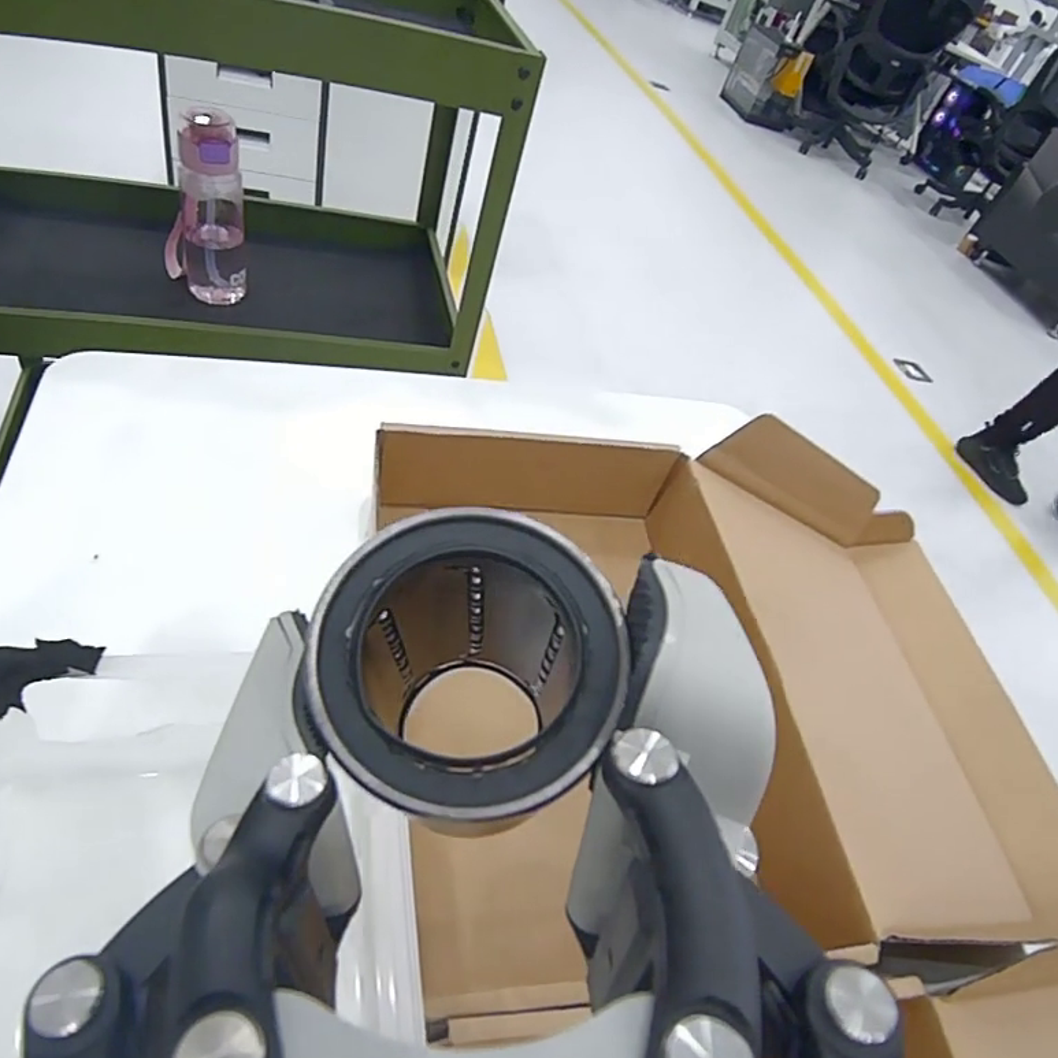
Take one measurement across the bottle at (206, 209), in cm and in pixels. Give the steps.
Real size: about 22.4 cm
Edges: (206, 107), (206, 303)
Size in pixels = 303 - 107 = 196 px
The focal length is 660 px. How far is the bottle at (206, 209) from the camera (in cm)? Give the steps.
Distance from the camera = focal length * real size / size in pixels = 660 * 22.4 / 196 = 75.4 cm
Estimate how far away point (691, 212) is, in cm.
246.4
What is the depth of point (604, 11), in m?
4.373
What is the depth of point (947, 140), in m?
3.268
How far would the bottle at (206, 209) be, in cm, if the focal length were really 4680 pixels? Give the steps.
Distance from the camera = focal length * real size / size in pixels = 4680 * 22.4 / 196 = 534.9 cm
